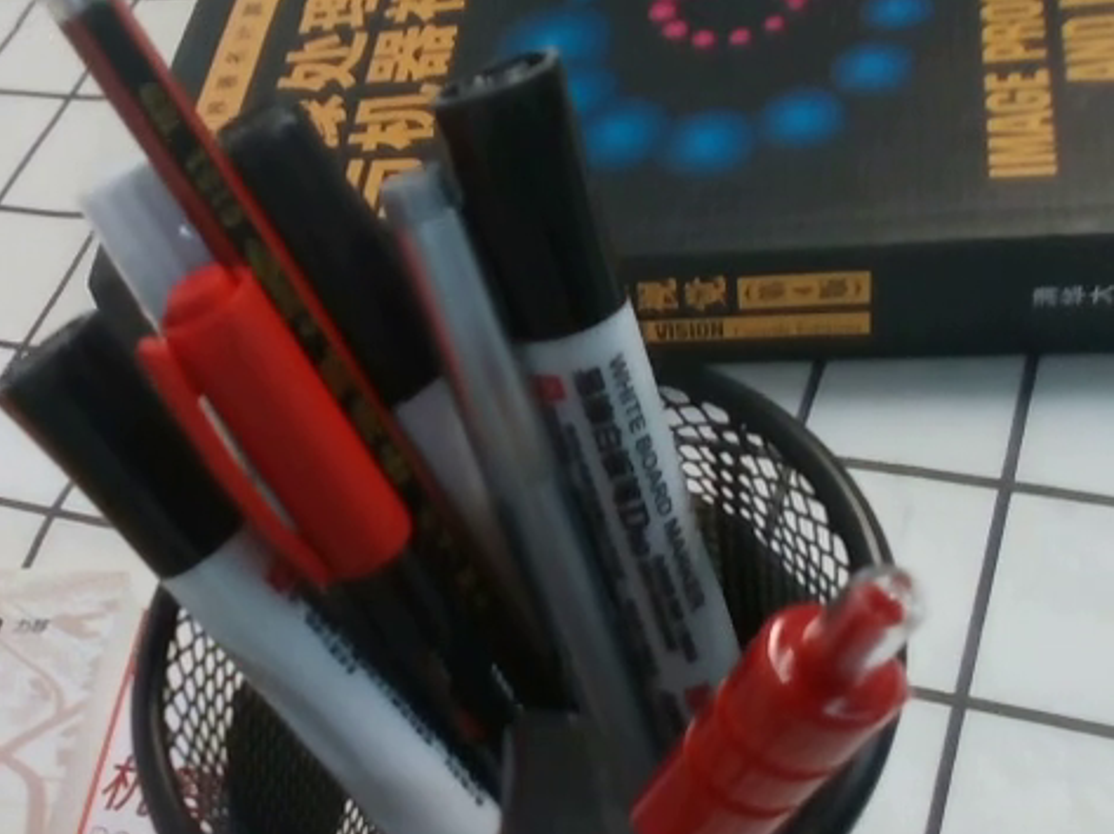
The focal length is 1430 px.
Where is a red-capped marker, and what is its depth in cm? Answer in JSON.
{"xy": [818, 684], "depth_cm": 11.1}
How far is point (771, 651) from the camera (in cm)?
11.4
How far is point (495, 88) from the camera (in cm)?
15.3
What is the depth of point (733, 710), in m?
0.120
